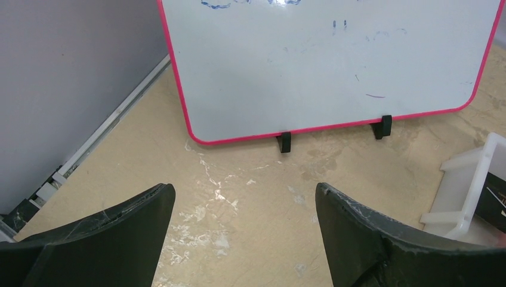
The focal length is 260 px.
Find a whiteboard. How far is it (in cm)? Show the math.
Location: (328, 59)
Edge pixels: (175, 76), (481, 76)
Size in the image = 481 - 175 = 306 px
Actual size ~ 41.9 cm
Depth = focal length * actual size / size in the image = 260 * 41.9 / 306 = 35.6 cm
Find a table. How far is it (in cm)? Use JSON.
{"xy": [149, 131], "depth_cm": 38.6}
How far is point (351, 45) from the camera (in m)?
0.321
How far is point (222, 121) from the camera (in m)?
0.351
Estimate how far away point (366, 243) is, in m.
0.082
